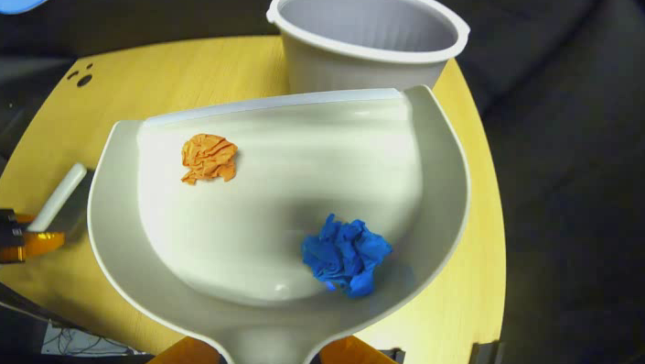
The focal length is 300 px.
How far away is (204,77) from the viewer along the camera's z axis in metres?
0.35

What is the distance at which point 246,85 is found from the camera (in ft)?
1.12

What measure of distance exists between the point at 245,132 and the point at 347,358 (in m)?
0.14

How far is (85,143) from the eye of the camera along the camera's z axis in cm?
30.1

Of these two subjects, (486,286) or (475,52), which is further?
(475,52)

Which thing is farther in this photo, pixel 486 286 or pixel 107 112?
pixel 107 112

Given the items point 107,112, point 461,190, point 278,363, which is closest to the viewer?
point 278,363

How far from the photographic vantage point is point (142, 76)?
0.36 meters

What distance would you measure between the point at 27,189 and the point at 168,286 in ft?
1.25

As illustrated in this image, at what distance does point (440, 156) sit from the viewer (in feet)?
0.50

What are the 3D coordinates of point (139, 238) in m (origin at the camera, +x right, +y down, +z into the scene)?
(-0.103, 0.037, 0.140)

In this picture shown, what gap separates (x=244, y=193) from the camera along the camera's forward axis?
158 mm

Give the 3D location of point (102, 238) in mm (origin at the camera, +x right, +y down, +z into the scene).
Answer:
(-111, 33, 117)

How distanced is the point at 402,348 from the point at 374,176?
7.09 inches

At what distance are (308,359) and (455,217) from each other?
3.77 inches

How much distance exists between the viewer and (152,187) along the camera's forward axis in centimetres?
15.6

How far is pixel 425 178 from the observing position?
0.16m
